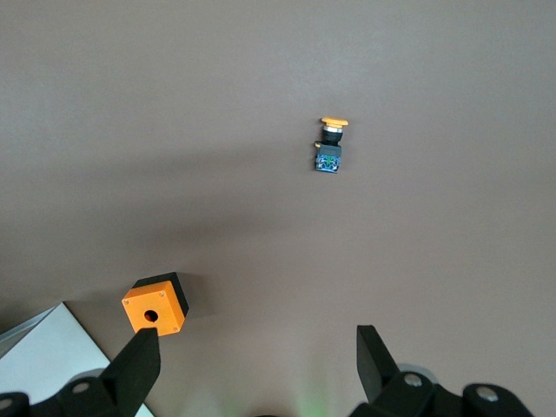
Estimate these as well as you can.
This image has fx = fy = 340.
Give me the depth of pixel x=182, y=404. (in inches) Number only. 25.8
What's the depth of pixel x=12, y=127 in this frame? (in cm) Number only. 49.8
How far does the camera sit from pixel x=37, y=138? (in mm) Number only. 503
